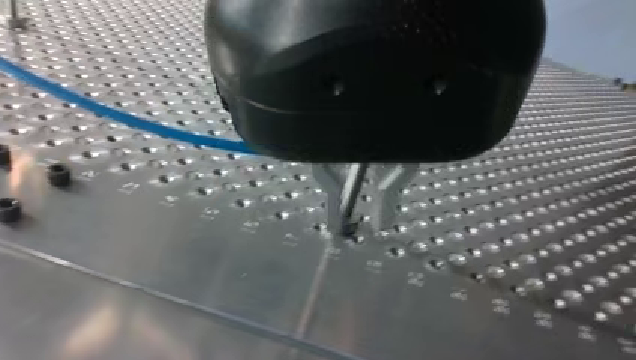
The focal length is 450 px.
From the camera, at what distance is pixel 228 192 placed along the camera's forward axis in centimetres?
23.2

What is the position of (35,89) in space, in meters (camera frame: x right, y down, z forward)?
(-0.171, -0.062, 0.271)

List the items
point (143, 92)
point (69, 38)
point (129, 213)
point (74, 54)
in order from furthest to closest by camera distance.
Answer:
point (69, 38)
point (74, 54)
point (143, 92)
point (129, 213)

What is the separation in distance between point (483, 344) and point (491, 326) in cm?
1.3

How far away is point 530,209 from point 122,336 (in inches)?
9.81

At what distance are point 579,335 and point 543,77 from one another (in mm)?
520

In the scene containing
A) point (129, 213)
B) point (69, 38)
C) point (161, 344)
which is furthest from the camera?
point (69, 38)

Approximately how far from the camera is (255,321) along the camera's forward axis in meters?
0.169

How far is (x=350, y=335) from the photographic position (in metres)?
0.174

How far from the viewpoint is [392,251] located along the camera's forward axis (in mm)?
224

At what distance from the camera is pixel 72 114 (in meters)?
0.259

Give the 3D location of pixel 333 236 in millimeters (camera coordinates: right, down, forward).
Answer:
(5, 21, 223)

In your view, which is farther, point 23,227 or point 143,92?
point 143,92

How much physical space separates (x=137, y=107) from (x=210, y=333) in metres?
0.178

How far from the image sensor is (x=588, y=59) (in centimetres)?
86.7

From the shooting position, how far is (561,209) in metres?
0.306

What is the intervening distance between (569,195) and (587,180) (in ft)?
0.150

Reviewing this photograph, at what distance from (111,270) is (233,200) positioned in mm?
70

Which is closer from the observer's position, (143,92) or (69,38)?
(143,92)

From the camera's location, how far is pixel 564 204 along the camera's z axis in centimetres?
31.6

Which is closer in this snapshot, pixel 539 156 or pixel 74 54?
pixel 74 54

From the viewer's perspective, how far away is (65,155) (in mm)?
224

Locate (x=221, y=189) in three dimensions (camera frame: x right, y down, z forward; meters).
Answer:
(-0.052, -0.002, 0.232)
